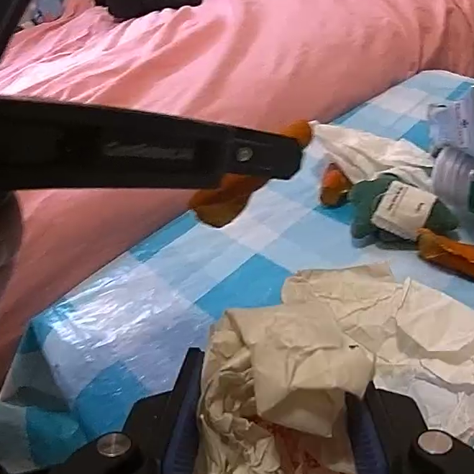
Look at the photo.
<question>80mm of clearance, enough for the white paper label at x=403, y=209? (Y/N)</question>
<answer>Y</answer>
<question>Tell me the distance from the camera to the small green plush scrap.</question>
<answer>Roughly 283mm</answer>
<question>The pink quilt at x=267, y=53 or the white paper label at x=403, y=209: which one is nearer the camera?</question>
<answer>The white paper label</answer>
